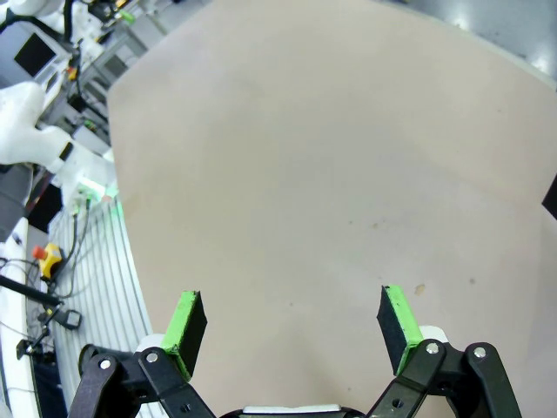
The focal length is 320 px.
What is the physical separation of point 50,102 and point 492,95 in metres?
2.404

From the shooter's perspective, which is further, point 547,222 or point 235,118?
point 235,118

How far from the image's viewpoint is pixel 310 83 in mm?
443

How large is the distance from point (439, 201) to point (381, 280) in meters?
0.098

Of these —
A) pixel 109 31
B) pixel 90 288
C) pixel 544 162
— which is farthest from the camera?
pixel 109 31

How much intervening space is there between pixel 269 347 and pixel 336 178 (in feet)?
0.641

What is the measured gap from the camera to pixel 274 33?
55.8 cm

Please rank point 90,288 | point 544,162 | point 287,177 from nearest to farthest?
point 544,162, point 287,177, point 90,288

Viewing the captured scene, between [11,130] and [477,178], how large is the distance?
89.1 centimetres

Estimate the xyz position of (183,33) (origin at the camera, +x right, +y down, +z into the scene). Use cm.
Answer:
(-27.4, -52.9, 78.0)

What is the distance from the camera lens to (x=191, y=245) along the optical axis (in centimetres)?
40.6

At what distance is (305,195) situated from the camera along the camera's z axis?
0.361 metres

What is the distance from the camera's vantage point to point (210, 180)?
1.453ft

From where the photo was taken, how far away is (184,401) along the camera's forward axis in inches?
2.95

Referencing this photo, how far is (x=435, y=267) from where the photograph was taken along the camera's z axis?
10.43 inches

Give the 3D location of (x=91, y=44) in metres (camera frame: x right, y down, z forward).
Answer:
(-1.251, -1.157, 1.643)

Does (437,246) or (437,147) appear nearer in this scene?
(437,246)

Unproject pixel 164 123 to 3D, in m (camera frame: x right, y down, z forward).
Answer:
(-0.221, -0.184, 0.575)

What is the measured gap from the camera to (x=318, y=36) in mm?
491

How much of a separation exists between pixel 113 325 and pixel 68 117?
2.045 metres

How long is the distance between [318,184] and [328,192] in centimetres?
1.8

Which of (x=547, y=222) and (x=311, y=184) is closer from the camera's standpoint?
(x=547, y=222)

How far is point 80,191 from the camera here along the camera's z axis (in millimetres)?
775
